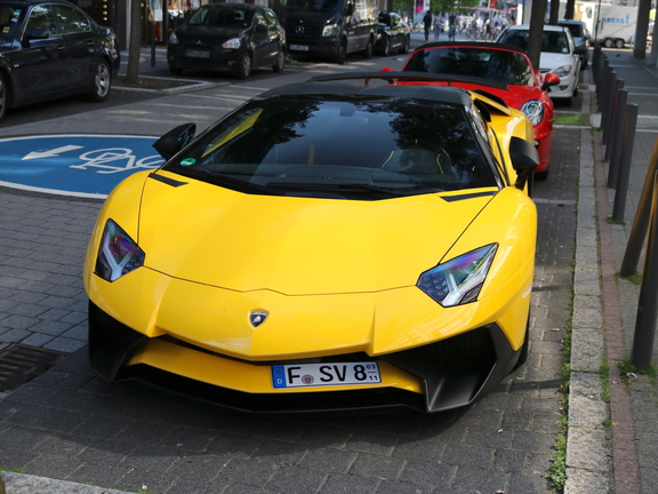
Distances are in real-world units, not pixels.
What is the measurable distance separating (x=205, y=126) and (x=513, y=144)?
8.02 metres

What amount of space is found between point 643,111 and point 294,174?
14.3 m

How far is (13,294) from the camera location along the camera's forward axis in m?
5.57

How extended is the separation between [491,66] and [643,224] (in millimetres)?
6085

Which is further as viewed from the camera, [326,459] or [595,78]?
[595,78]

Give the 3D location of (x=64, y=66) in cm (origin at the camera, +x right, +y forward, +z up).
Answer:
(-397, 1350, 270)

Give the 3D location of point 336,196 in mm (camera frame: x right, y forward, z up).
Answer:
(37, 4469, 253)

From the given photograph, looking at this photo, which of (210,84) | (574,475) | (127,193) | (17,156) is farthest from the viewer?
(210,84)

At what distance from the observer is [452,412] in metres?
4.17

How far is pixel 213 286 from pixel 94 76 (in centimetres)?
1161

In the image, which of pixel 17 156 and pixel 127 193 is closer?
pixel 127 193

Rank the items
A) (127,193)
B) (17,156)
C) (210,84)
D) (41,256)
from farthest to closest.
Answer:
(210,84)
(17,156)
(41,256)
(127,193)

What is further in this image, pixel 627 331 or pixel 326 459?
pixel 627 331

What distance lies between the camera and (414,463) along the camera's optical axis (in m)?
3.70

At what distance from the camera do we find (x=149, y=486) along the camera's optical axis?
3456mm

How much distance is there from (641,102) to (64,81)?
39.6ft

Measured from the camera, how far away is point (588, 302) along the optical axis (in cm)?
571

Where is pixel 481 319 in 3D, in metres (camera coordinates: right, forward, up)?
(0.64, 3.78, -0.31)

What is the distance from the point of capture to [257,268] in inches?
153

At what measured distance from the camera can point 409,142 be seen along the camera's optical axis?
4.90 meters

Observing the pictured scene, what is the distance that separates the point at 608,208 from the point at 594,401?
4.68m

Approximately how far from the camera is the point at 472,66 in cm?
1184

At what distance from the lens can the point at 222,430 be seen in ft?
13.0
